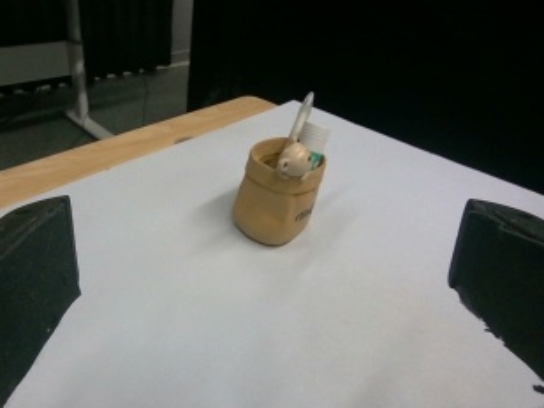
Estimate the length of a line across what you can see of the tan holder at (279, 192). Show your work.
Real size ≈ 6.9 cm
Edge pixels: (244, 180), (314, 204)
Size in the image = sqrt((314 - 244)^2 + (204 - 180)^2) = 74 px
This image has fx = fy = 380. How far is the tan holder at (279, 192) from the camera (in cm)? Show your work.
Distance from the camera = focal length * real size / size in the image = 380 * 6.9 / 74 = 35.4 cm
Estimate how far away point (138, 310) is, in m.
0.286
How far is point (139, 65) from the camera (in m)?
2.557
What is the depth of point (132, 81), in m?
2.427
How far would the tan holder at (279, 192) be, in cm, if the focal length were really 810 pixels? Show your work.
Distance from the camera = focal length * real size / size in the image = 810 * 6.9 / 74 = 75.5 cm
